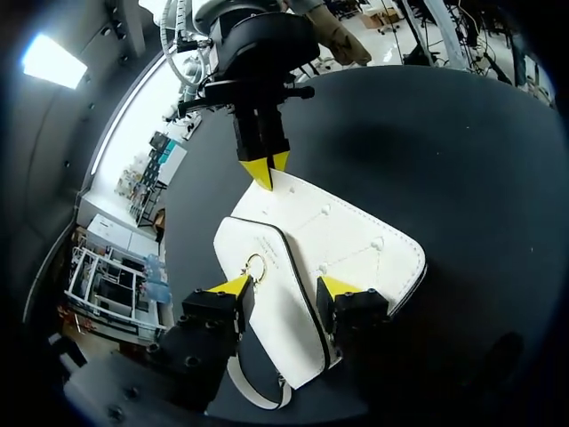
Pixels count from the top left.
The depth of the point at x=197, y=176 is 648 millimetres.
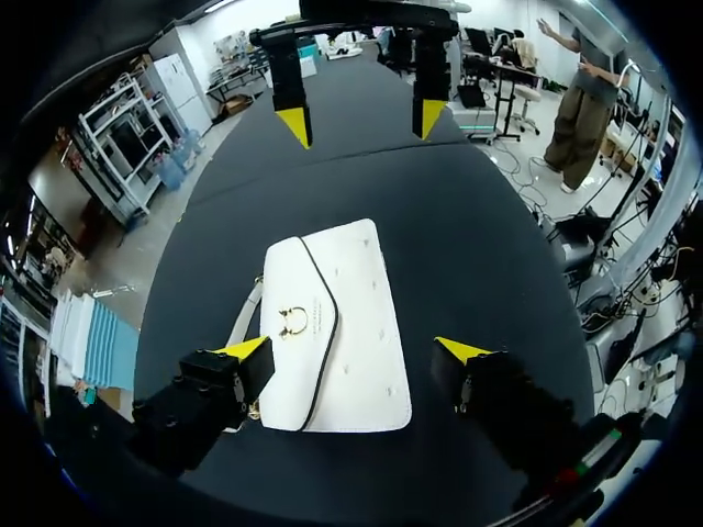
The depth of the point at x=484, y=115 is 1536 millimetres.
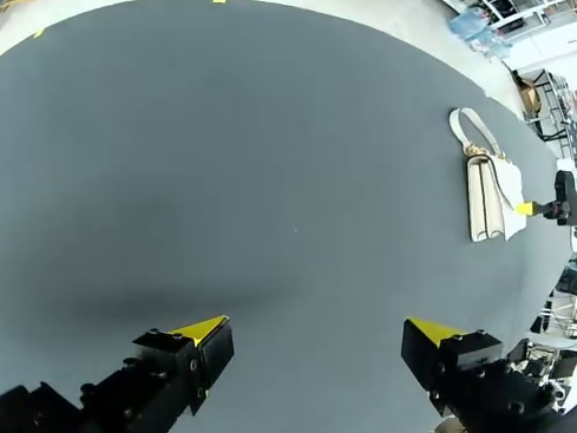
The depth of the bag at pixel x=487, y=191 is 298 millimetres.
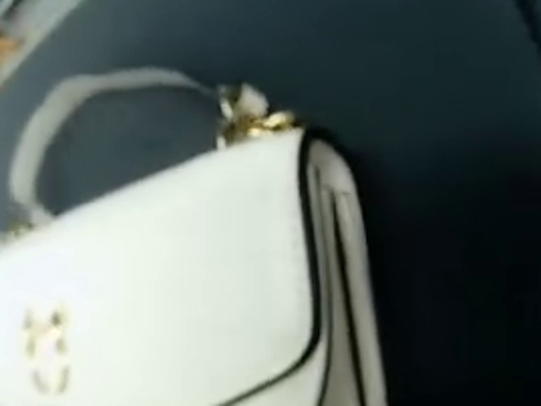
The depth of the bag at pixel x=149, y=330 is 120 millimetres.
